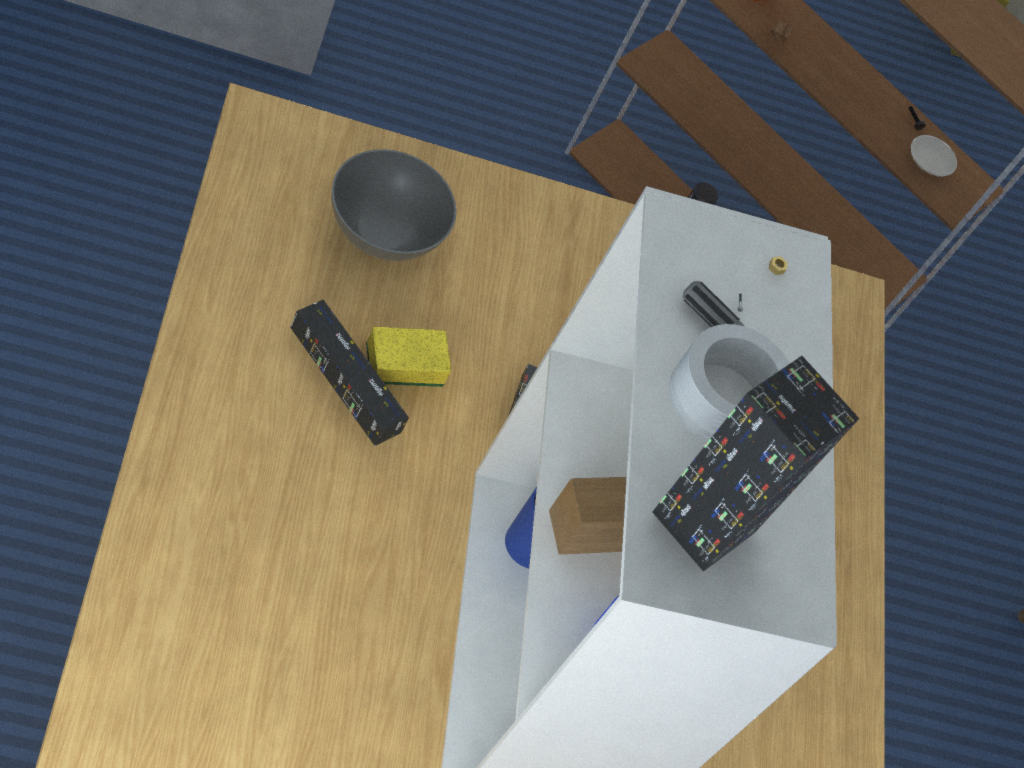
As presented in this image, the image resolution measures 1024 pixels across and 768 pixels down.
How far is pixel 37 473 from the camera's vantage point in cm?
295.0

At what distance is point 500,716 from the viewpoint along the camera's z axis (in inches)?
82.75

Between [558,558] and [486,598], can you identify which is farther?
[486,598]

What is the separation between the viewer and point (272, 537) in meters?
2.140

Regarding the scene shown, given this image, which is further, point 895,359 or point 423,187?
point 895,359

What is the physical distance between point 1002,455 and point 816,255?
1.938m

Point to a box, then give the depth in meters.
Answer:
(754, 462), 1.455 meters

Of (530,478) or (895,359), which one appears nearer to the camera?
(530,478)

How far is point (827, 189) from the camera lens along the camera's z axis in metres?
3.440

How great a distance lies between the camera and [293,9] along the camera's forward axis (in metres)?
3.426

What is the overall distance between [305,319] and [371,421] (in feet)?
0.520

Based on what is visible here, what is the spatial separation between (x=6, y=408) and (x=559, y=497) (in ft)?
4.672

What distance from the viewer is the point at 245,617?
207.6 cm

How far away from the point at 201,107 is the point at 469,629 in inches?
64.25

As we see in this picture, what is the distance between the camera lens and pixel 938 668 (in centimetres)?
329.3

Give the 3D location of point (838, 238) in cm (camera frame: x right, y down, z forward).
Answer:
(61.3, -27.3, 338.1)

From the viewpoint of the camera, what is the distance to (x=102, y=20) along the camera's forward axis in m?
3.486

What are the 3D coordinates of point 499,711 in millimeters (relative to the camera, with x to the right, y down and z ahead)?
(-15, 383, 2105)
